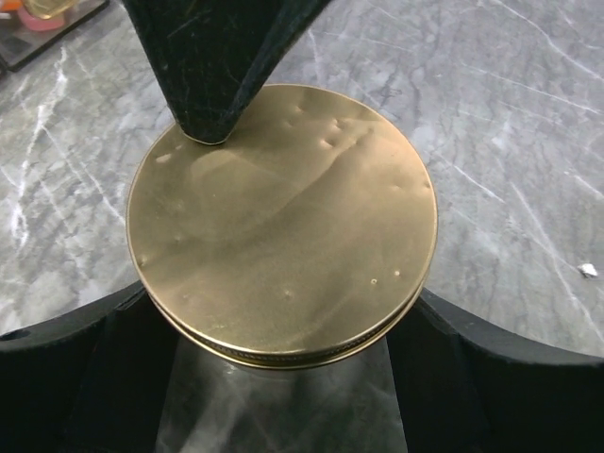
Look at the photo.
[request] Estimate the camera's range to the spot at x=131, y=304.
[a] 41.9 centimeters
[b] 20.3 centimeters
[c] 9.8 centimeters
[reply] c
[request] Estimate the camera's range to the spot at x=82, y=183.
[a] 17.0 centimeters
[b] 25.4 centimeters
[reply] a
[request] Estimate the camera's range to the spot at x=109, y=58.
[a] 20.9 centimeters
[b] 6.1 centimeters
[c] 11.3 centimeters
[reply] a
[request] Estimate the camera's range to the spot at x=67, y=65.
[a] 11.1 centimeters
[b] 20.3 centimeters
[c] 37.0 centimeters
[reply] b
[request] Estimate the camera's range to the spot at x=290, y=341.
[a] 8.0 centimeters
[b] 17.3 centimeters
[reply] a
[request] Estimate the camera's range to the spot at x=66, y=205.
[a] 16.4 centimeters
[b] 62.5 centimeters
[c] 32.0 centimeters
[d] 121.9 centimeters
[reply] a
